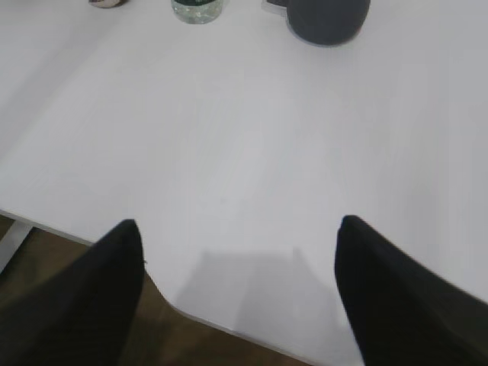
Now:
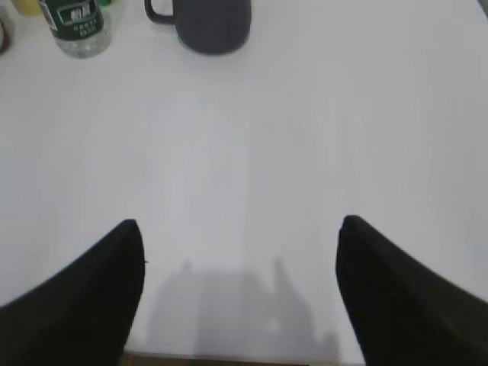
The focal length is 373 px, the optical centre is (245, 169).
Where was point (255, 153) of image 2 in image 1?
[339, 154]
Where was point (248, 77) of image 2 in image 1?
[349, 74]
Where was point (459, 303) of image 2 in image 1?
on the gripper
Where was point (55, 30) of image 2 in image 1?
out of view
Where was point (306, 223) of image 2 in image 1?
hidden
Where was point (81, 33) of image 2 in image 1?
[197, 0]
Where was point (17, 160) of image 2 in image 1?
[116, 108]
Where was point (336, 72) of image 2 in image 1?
[446, 88]
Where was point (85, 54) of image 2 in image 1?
[194, 21]
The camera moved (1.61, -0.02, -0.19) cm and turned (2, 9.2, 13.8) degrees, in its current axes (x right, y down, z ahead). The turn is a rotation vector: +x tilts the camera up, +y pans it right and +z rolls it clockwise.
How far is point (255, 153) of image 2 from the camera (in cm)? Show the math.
Same point in image 1: (339, 154)
Lens distortion: small
With the camera's turn undone = (339, 154) rotated by (-2, -9.2, -13.8) degrees = (273, 153)
Shift in x = 273 - 255 = 18 px
Pixels from centre = 273 - 245 = 28 px
Depth = (focal length × move right - pixels from centre × move ahead) / shift = (373 × 1.61 - 28 × (-0.19)) / 18 = (600.53 - (-5.32)) / 18 = 605.85 / 18 = 33.7 cm
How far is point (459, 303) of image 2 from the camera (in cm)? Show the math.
Same point in image 1: it moves with the camera, so can't triangulate
Depth by eye ≈ 7.2 cm
